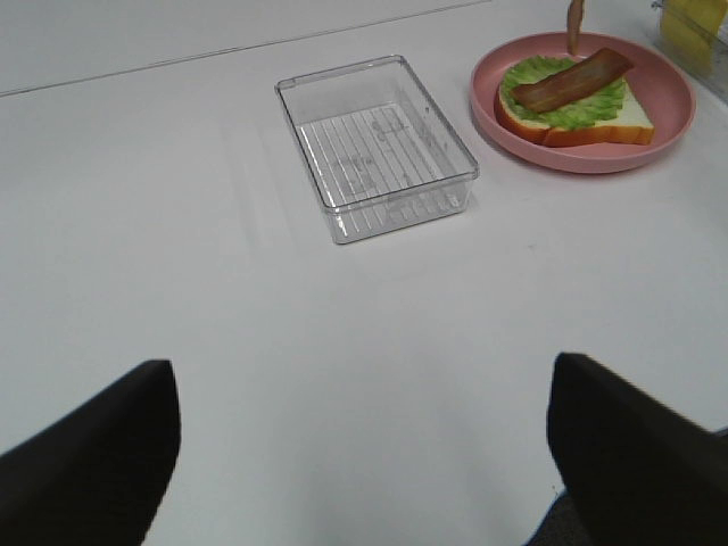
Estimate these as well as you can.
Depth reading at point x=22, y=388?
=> 397 mm
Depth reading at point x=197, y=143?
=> 568 mm
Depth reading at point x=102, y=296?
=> 446 mm
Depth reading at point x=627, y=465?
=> 91 mm
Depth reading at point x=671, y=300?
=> 423 mm
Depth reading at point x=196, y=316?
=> 431 mm
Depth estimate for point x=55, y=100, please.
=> 627 mm
